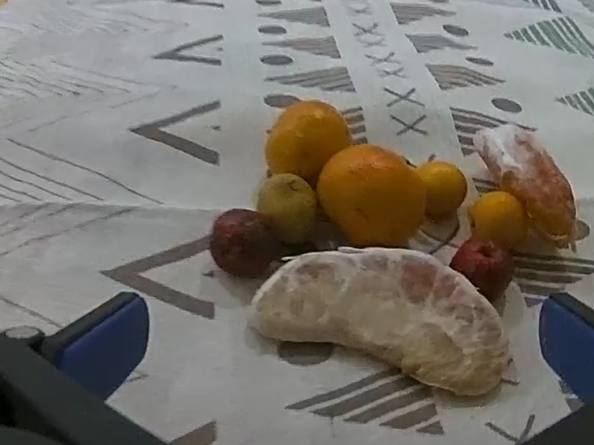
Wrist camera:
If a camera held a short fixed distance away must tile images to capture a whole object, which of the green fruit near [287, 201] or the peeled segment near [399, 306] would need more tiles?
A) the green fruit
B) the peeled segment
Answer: B
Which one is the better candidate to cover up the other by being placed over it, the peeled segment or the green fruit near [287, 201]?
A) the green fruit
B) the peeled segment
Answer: B
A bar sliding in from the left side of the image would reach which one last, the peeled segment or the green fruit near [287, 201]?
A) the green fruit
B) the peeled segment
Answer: B
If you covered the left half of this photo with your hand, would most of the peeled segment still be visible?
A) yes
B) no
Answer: A
